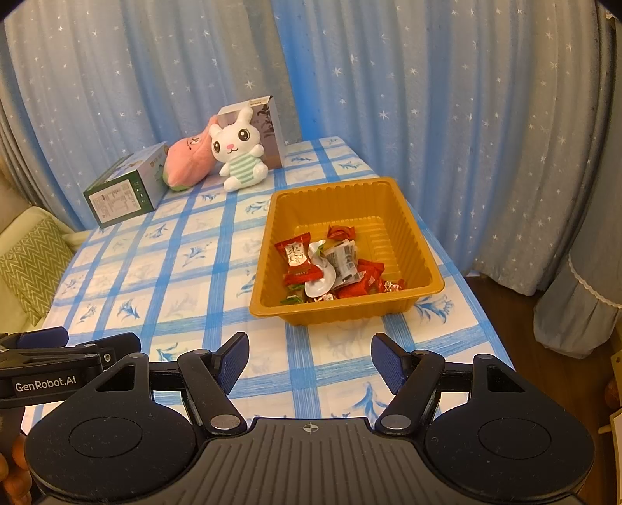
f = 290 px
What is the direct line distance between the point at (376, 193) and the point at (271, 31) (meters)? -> 0.622 m
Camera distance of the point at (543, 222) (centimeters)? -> 90.6 cm
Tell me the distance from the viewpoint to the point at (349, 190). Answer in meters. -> 0.493 m
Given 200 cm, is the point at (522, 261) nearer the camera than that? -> yep
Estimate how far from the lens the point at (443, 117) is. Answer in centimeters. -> 77.3 cm
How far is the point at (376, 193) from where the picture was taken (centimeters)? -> 49.3 cm
